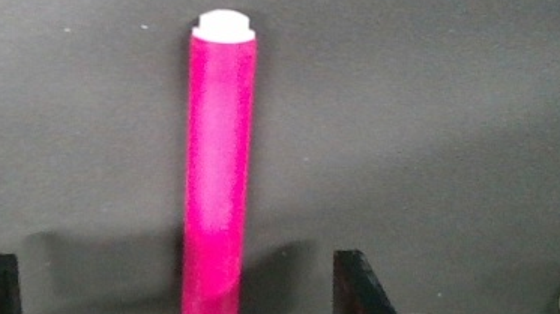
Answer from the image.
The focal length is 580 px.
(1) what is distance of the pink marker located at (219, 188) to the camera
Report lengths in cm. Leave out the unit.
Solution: 14.7
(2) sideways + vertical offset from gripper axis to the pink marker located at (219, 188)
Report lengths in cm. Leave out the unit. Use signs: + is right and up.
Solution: [1.2, 3.5]
